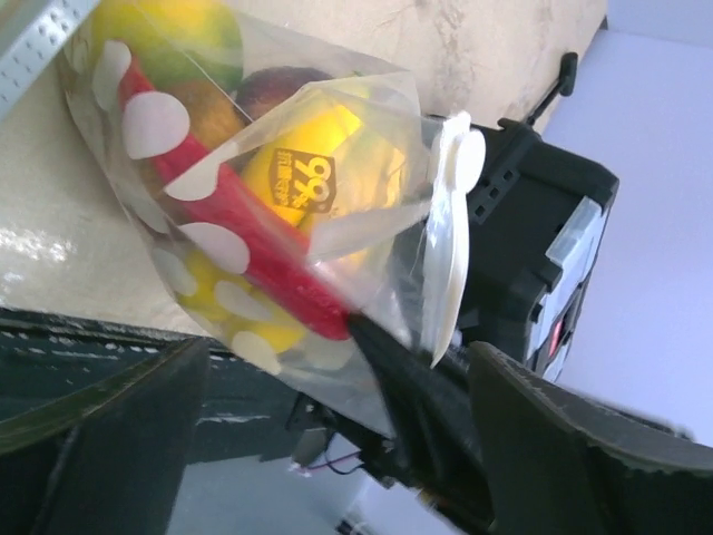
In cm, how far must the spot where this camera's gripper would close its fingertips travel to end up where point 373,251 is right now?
4.5

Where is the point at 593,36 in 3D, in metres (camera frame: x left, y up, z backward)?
(-0.412, 0.402, -0.827)

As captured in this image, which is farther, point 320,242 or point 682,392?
point 682,392

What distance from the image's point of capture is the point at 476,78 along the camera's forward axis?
1.885ft

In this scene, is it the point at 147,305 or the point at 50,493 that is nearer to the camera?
the point at 50,493

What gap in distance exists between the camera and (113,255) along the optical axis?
1.026 ft

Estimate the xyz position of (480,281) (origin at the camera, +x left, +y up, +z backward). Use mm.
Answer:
(-101, -11, -390)

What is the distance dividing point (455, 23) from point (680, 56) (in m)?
0.58

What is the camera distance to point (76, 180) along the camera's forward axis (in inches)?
10.78

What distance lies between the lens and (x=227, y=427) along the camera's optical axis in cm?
47.3

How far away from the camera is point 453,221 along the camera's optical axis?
16.0 centimetres

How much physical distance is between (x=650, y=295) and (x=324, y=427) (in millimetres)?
551

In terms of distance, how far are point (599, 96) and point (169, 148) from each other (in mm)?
897

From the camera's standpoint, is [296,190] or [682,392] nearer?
[296,190]

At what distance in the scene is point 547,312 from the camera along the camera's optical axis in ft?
1.31

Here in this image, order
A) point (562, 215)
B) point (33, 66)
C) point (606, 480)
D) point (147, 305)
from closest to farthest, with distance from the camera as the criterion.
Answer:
point (606, 480)
point (33, 66)
point (147, 305)
point (562, 215)

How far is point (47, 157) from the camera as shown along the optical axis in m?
0.26

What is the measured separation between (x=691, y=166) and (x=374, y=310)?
81.7cm

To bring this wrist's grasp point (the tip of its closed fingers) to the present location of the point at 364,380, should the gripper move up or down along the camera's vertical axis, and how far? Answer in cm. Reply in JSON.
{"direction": "down", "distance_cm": 2.7}

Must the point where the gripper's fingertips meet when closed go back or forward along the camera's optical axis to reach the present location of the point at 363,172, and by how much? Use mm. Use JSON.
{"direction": "forward", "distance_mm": 26}

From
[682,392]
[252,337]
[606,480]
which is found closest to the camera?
[606,480]

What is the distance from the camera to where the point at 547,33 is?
0.68 meters

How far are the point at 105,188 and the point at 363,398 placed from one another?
0.653ft

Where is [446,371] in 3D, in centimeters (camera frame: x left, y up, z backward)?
(-3.6, -4.2, -19.4)

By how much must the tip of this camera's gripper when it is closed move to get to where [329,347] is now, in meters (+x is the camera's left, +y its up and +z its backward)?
(0.006, -0.011, -0.070)

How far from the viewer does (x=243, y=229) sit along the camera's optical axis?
18.7 cm

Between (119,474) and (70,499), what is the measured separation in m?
0.02
